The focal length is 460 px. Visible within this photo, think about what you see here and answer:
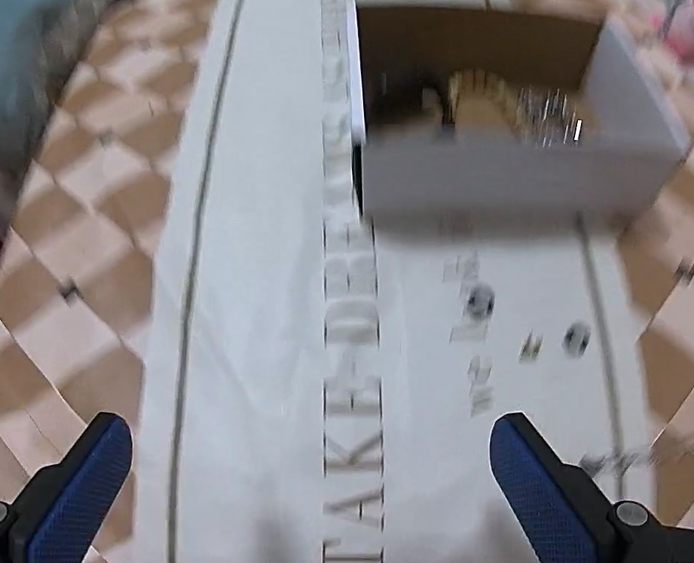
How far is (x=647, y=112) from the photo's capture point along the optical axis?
0.22 m

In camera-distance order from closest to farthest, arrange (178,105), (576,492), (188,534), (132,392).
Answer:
(576,492)
(188,534)
(132,392)
(178,105)

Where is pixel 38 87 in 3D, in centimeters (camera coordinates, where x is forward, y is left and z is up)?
(36.2, 30.8, 20.0)

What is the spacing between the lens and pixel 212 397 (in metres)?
0.22

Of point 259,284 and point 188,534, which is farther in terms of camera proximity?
point 259,284

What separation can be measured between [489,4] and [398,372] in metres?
0.23

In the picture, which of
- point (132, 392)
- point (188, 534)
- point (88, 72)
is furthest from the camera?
point (88, 72)

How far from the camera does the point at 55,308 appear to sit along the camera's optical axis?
24.0 centimetres

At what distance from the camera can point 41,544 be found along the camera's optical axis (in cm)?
5.7

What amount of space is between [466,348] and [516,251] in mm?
65

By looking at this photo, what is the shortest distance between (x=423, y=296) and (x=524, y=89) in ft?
0.58

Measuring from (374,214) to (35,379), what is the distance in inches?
8.65

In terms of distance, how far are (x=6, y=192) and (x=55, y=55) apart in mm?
166

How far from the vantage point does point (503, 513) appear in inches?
7.51

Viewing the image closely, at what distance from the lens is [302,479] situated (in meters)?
0.20

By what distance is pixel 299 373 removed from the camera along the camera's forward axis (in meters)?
0.22

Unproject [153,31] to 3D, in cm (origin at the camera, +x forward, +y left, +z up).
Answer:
(35.1, 17.2, 23.1)

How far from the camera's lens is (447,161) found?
207mm

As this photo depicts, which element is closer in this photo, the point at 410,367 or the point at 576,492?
the point at 576,492

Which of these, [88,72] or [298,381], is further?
[88,72]

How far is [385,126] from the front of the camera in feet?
0.93

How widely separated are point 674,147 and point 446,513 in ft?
0.70

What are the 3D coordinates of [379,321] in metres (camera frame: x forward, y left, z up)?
(0.233, -0.016, -0.020)
